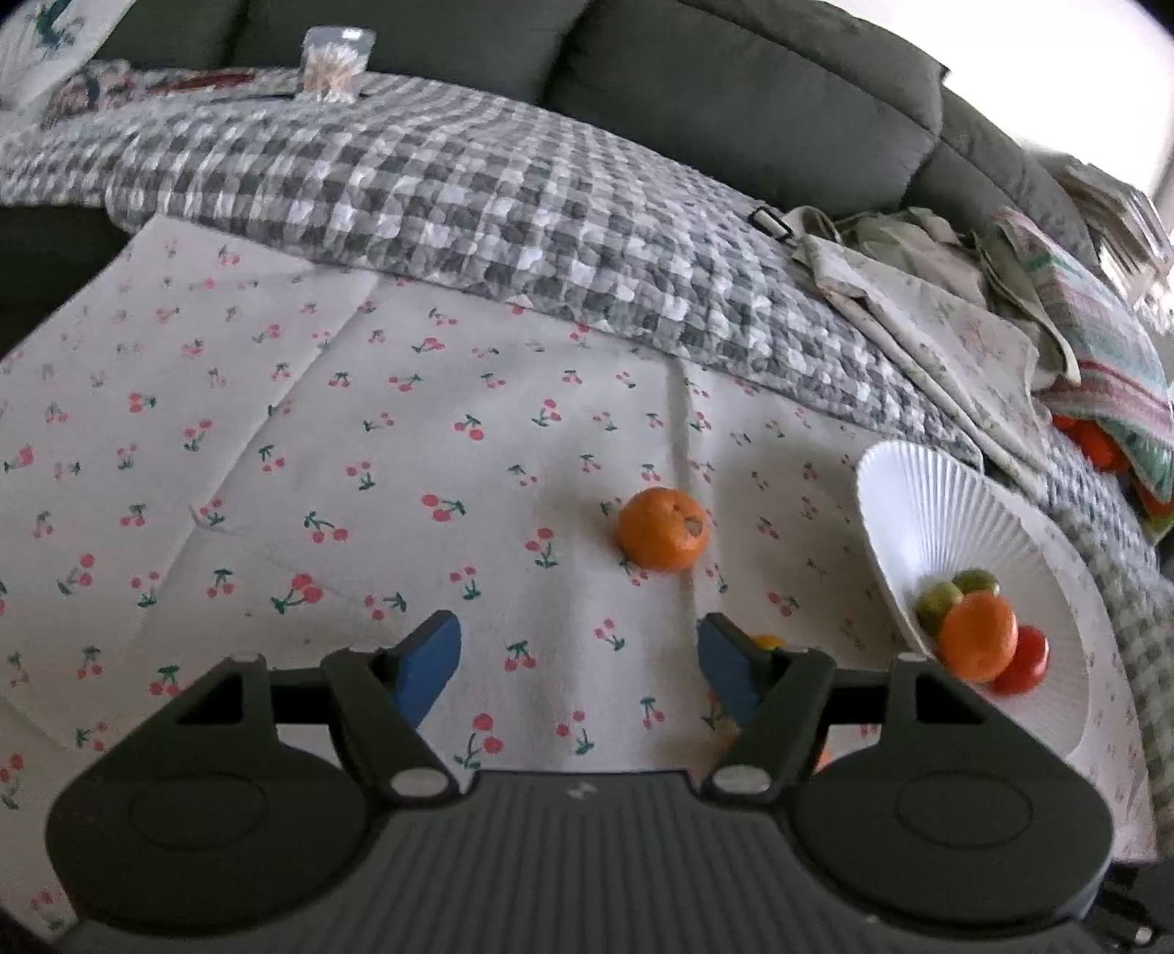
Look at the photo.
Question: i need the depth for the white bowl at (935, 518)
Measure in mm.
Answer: 295

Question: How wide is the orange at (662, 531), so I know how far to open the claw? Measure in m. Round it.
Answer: 0.04

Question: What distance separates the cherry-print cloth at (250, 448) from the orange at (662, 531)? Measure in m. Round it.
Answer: 0.17

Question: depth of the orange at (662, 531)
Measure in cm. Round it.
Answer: 21

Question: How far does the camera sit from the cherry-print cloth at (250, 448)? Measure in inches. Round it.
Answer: 8

